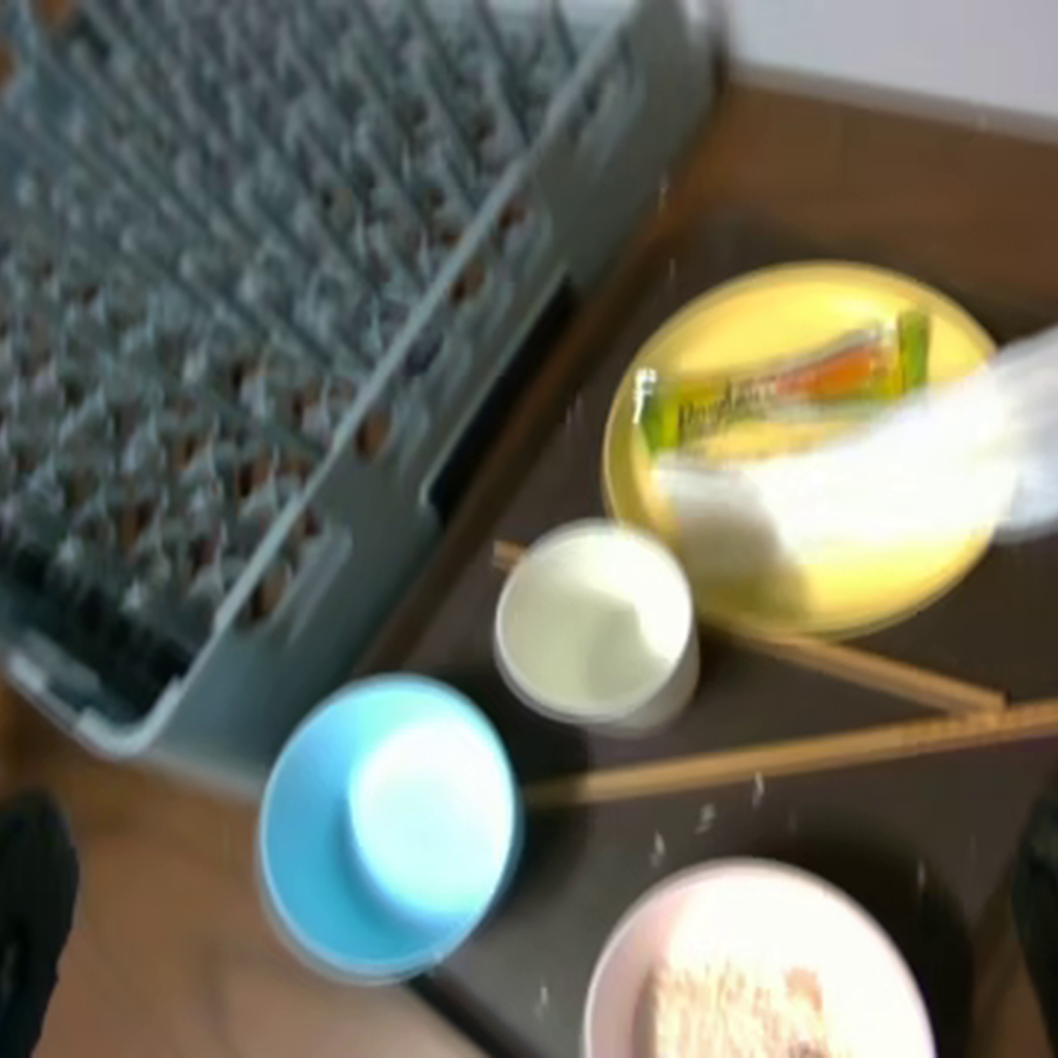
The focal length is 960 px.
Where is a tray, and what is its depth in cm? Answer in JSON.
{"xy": [1053, 627], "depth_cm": 39.2}
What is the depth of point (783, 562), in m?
0.435
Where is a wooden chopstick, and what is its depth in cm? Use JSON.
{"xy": [930, 689], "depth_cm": 39.8}
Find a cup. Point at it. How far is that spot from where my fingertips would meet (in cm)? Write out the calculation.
Where the fingertips would meet: pixel (530, 875), depth ≈ 9.5 cm
Cup: pixel (595, 612), depth ≈ 40.2 cm
Forward = object depth − fingertip depth = 40.2 − 9.5 = 30.7 cm
Right of the fingertips ≈ 2.7 cm
Down from the fingertips ≈ 0.2 cm
Total distance = √(forward² + right² + down²) = √(30.7² + 2.7² + 0.2²) = 30.8 cm
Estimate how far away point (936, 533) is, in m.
0.413
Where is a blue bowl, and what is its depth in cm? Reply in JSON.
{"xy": [395, 803], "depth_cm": 45.0}
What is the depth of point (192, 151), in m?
0.657
